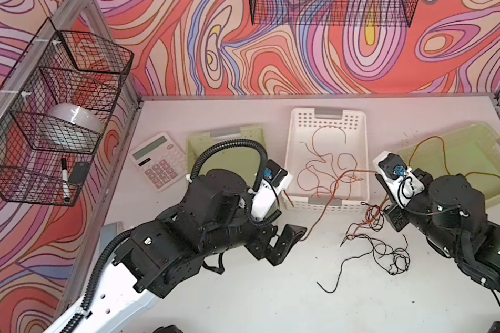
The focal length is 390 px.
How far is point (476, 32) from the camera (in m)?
1.131
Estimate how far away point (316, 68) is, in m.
1.208
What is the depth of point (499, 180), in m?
1.037
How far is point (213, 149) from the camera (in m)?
0.478
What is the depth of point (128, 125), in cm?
121.7
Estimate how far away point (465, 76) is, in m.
1.249
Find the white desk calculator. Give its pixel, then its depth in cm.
(160, 158), 105.1 cm
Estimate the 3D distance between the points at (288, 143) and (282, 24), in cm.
35.1
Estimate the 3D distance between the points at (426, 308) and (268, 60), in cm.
78.8
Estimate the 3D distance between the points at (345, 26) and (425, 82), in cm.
34.8
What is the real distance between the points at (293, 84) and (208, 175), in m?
0.778
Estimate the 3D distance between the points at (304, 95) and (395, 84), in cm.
29.9
